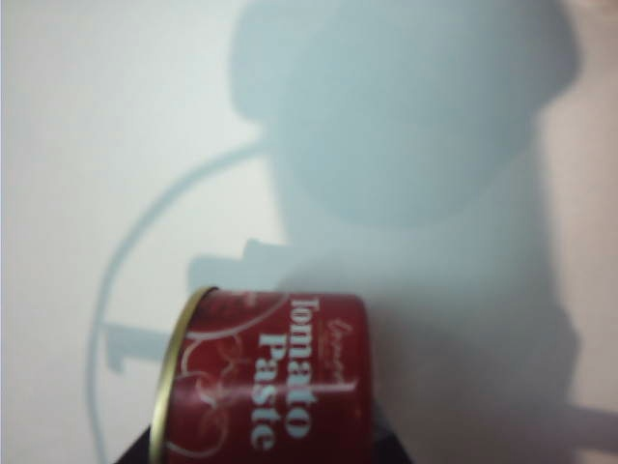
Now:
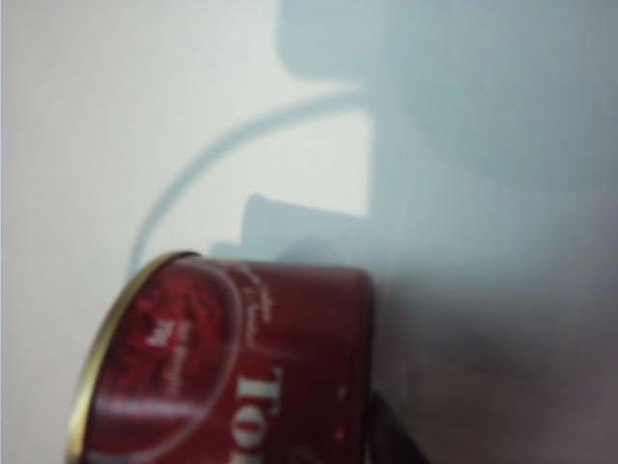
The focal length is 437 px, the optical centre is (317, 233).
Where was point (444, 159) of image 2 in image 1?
[337, 213]
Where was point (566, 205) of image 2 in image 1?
[416, 232]
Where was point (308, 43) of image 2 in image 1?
[231, 149]
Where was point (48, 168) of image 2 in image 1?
[16, 270]
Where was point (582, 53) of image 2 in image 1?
[403, 139]
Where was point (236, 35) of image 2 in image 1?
[176, 147]
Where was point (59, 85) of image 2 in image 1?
[25, 199]
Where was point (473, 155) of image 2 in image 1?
[354, 208]
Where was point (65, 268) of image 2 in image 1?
[35, 357]
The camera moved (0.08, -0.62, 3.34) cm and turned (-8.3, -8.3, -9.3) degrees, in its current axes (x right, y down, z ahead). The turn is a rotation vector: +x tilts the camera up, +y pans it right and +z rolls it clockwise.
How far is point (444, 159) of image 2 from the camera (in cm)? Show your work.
Same point in image 1: (337, 213)
Lens distortion: small
Corrected for the turn = (337, 213) rotated by (8.3, 8.3, 9.3) degrees = (410, 157)
Disparity in x = 410 - 444 = -34 px
Pixels from centre = 410 - 317 = 93 px
Depth = (focal length × move right - pixels from centre × move ahead) / disparity = (437 × 0.08 - 93 × 3.34) / (-34) = (34.96 - 310.62) / (-34) = -275.66 / (-34) = 8.1 cm
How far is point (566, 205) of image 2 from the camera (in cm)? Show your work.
Same point in image 1: (416, 232)
Lens distortion: small
Corrected for the turn = (416, 232) rotated by (8.3, 8.3, 9.3) degrees = (490, 189)
Disparity in x = 490 - 566 = -76 px
Pixels from centre = 490 - 317 = 173 px
Depth = (focal length × move right - pixels from centre × move ahead) / disparity = (437 × 0.08 - 173 × 3.34) / (-76) = (34.96 - 577.82) / (-76) = -542.86 / (-76) = 7.1 cm
